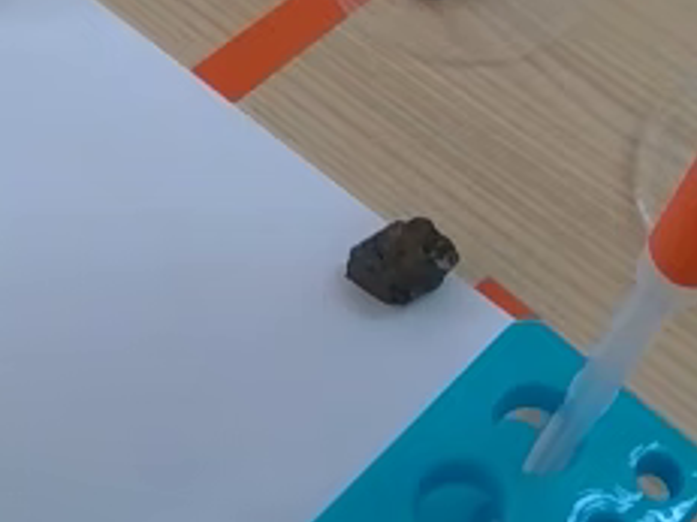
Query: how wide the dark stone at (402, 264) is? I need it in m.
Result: The breadth of the dark stone at (402, 264) is about 0.025m.
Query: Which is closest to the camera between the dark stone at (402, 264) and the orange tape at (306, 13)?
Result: The dark stone at (402, 264) and the orange tape at (306, 13) differ in depth, and the closer of them is the dark stone.
